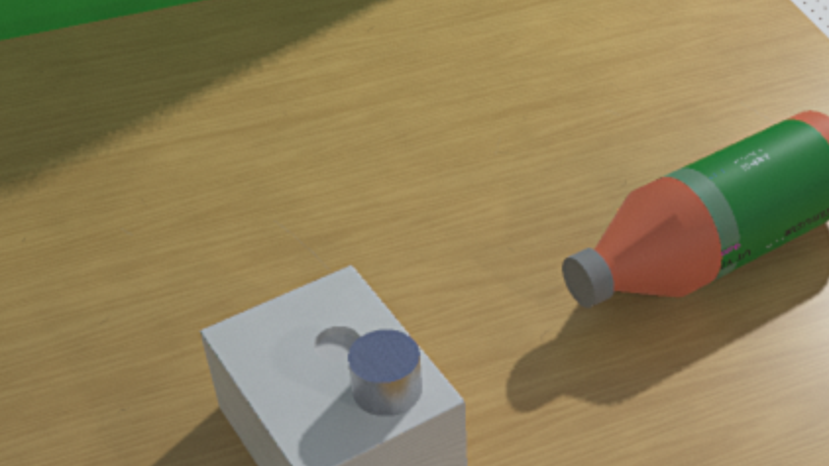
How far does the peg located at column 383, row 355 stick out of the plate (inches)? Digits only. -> 0.9
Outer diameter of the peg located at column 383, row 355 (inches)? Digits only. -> 1.3
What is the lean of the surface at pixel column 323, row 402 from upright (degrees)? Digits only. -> 90
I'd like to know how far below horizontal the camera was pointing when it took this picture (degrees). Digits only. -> 42
